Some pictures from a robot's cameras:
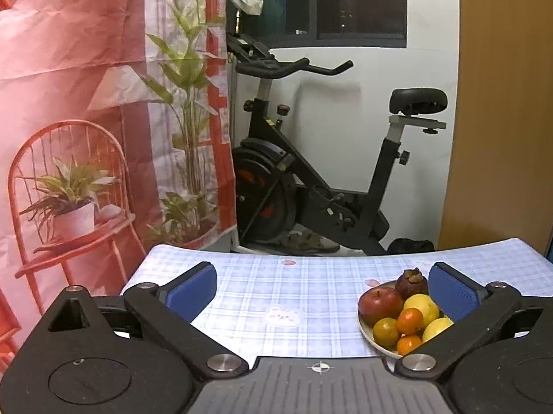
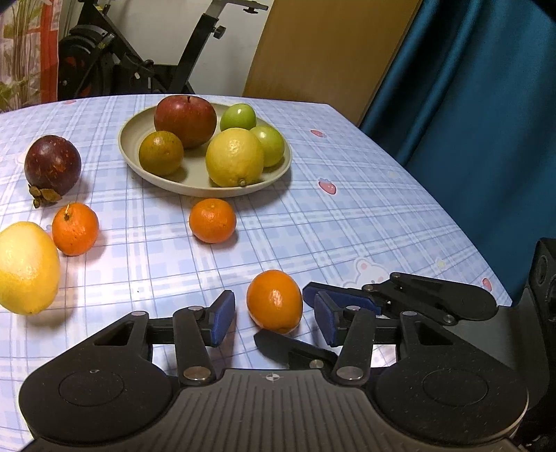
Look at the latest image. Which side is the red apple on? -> Left.
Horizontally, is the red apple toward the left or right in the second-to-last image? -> Right.
